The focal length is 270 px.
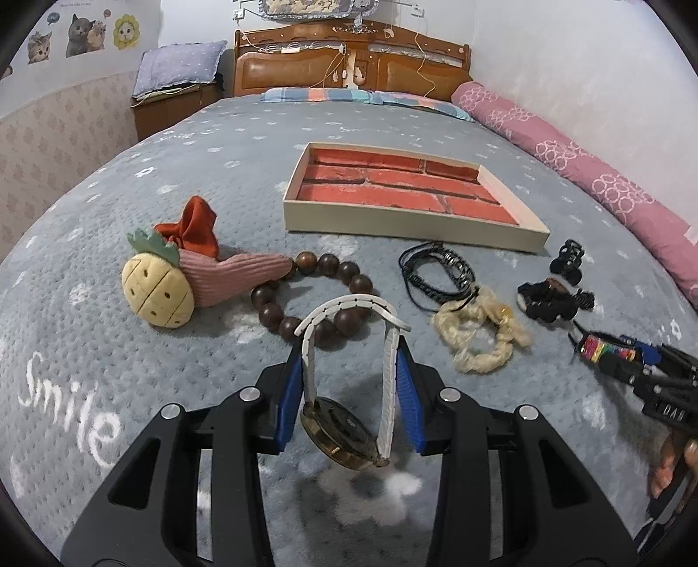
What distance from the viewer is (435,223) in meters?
0.272

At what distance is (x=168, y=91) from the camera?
1152mm

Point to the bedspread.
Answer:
(130, 349)

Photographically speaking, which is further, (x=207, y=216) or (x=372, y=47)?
(x=372, y=47)

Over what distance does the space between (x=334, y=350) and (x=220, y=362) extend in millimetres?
77

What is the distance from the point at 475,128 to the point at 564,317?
133.4 centimetres

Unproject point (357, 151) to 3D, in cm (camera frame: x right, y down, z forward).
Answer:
(1.6, -22.3, 43.9)

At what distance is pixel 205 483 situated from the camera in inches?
3.63

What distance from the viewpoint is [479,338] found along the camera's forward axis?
19.1 centimetres

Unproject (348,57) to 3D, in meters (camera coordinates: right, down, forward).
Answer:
(-0.004, -1.548, 1.426)

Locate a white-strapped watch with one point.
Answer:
(344,432)

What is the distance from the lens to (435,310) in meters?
0.211

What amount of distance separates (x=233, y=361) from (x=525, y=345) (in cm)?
20.9

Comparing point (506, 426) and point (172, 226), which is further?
point (172, 226)

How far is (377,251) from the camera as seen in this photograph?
0.265 m

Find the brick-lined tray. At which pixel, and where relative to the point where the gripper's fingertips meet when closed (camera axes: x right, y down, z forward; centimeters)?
[406, 227], offset (6.0, -8.7, 14.5)

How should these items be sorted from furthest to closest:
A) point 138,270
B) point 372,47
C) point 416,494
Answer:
point 372,47 > point 138,270 > point 416,494

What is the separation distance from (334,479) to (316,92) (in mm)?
1646

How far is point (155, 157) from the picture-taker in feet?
1.594

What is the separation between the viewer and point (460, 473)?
44 mm
